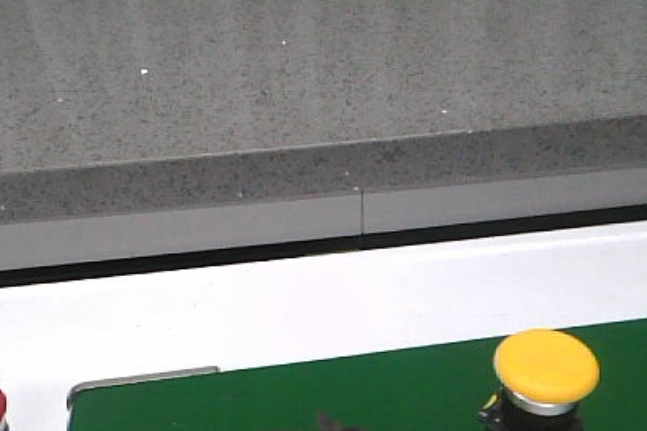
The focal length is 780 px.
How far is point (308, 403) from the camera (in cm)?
39.0
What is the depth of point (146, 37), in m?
0.70
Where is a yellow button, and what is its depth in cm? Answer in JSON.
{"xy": [541, 365], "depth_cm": 30.5}
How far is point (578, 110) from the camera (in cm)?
54.8
